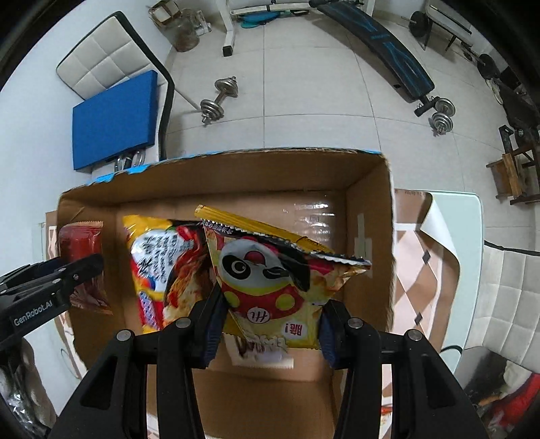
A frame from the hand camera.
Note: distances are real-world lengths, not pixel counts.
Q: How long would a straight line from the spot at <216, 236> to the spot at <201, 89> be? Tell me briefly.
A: Looks like 1.323 m.
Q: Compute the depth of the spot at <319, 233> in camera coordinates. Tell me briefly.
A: The spot at <319, 233> sits about 0.208 m away.
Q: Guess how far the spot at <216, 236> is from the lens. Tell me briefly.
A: The camera is 0.085 m from the spot at <216, 236>.
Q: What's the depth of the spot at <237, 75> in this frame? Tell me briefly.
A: 0.984 m, roughly.
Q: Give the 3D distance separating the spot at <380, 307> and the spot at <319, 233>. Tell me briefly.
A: Estimated: 0.104 m.
